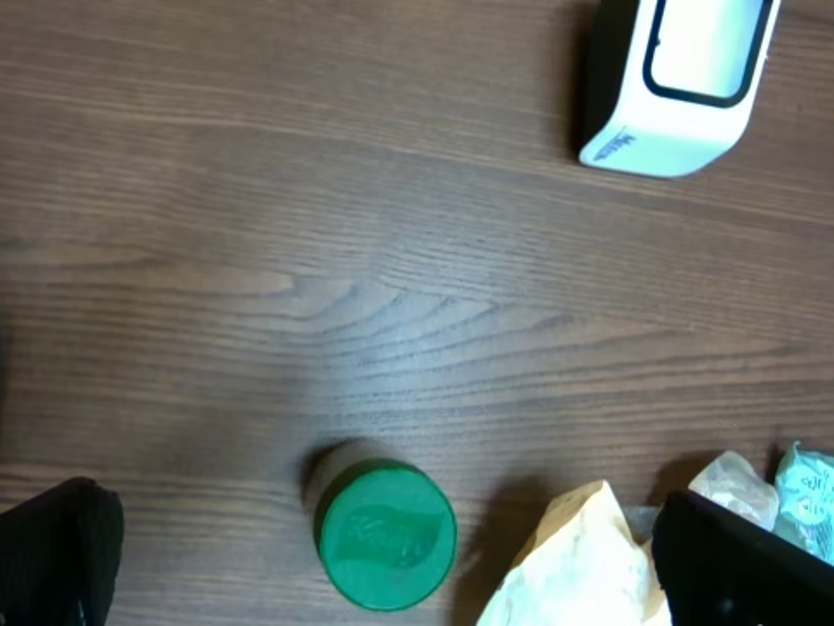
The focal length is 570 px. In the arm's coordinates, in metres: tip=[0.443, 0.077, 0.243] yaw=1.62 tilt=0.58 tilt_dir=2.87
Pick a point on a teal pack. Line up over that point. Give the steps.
Teal pack: pixel (833, 496)
Spot straight below the gripper: (294, 409)
Gap right in the image ≈ 0.365 m
Gap up in the image ≈ -0.061 m
Image right, in the arm's axes = (cos(yaw), sin(yaw)) = (cos(1.62), sin(1.62)) = (-0.049, 0.999)
Image up, in the arm's axes = (-sin(yaw), cos(yaw)) = (-0.999, -0.049)
Move = gap right * image right + gap up * image up = 0.365 * (-0.049, 0.999) + (-0.061) * (-0.999, -0.049) = (0.043, 0.368) m
New position = tip + move = (0.443, 0.077) + (0.043, 0.368) = (0.486, 0.445) m
Length of the move = sqrt(0.043^2 + 0.368^2) = 0.371 m
Already lined up (within 0.02 m)? 0.371 >= 0.02, so no
